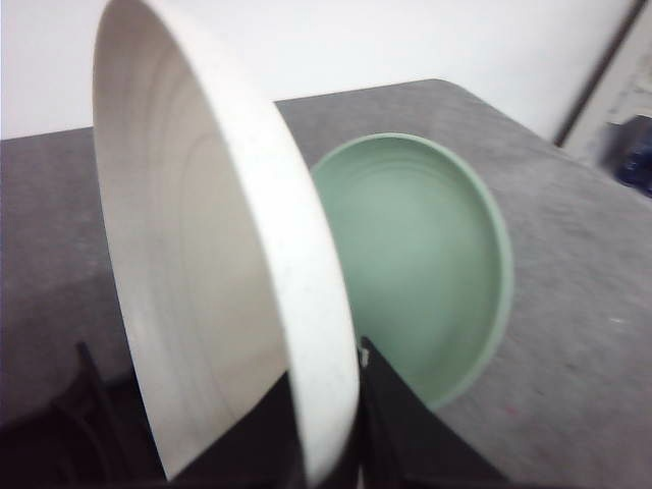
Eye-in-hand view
Query: Tell me the distance between the camera and the white plate @ column 223, row 285. No need to be exact.
Result: Roughly 18 centimeters
Query: Tell me the distance between the camera and the point at column 272, row 199. No need to be exact.
Result: Roughly 8 centimeters
Query: Tell me the distance between the camera and the point at column 266, row 292. No need to be exact.
Result: Roughly 16 centimeters
